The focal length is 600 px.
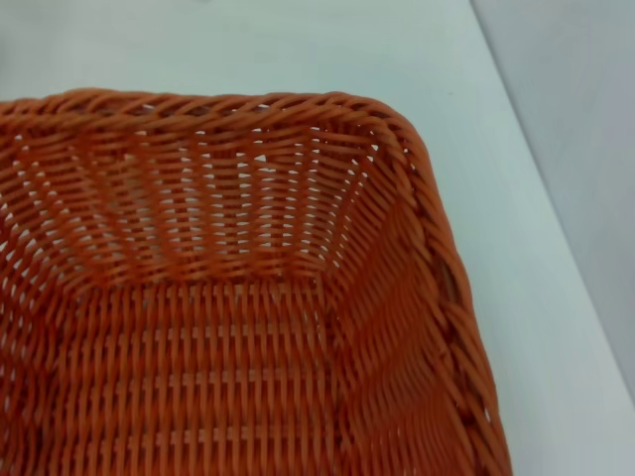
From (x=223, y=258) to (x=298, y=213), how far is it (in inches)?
1.98

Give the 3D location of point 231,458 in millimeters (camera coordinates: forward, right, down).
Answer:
(275, -42, 100)

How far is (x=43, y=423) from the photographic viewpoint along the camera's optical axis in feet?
0.902

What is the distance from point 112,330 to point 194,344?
42 millimetres

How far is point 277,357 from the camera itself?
308mm

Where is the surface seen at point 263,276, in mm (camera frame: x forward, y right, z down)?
(333, -34, 20)

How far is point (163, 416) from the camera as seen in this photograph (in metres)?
0.282

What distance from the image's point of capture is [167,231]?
0.300 metres

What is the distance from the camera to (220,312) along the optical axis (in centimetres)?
31.8

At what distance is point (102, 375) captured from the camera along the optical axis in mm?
292

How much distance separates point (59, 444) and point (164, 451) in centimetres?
4.7

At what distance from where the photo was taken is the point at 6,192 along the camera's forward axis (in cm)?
26.1

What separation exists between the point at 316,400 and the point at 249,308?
60 millimetres

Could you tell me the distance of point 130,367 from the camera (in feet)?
0.971

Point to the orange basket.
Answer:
(249, 298)
